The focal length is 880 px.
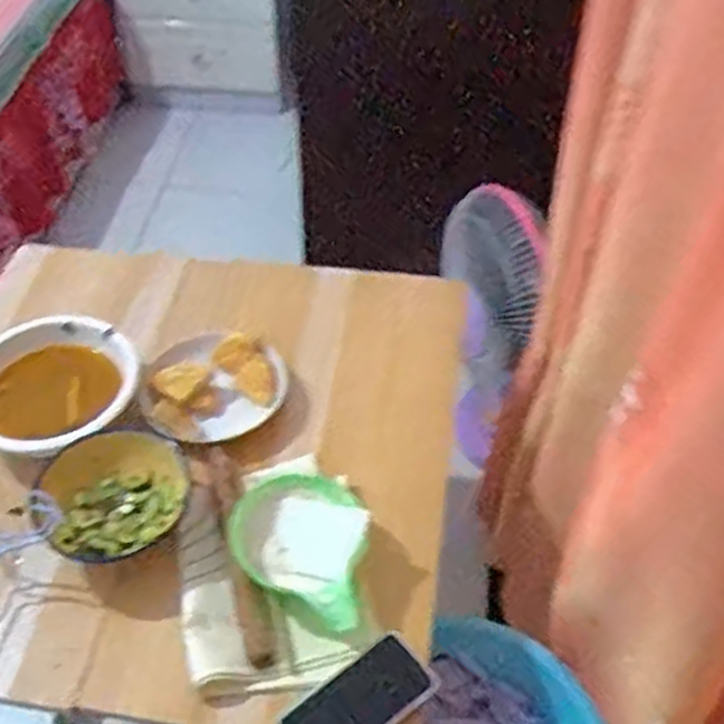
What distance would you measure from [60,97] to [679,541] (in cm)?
184.6

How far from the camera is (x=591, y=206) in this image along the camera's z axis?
0.973m

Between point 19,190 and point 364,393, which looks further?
point 19,190

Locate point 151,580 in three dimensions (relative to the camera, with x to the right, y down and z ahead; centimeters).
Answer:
(-22.9, 23.8, 93.4)

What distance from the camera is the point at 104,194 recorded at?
7.301 feet

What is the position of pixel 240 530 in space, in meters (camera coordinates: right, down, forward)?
(-0.134, 0.186, 0.960)

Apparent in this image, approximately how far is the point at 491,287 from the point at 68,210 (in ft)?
3.691

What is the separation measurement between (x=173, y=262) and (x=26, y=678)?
666mm

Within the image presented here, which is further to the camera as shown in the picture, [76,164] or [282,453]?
[76,164]

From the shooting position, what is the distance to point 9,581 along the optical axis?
0.914 metres

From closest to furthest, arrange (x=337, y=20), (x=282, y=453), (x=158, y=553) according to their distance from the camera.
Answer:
(x=158, y=553)
(x=282, y=453)
(x=337, y=20)

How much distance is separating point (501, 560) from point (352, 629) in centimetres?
64.2

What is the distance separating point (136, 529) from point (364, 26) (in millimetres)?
862

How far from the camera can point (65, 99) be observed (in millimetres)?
2073

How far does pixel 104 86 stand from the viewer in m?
2.157

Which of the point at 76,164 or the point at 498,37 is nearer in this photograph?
the point at 498,37

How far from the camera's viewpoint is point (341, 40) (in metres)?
1.423

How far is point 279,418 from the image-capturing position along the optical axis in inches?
42.73

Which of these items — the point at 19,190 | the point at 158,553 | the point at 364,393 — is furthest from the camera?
the point at 19,190

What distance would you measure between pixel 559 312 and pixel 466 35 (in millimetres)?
575

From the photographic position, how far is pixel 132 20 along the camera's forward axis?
2.228 metres

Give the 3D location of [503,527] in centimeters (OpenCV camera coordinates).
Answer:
(23.4, 27.6, 146.5)

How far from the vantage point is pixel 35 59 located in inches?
77.66
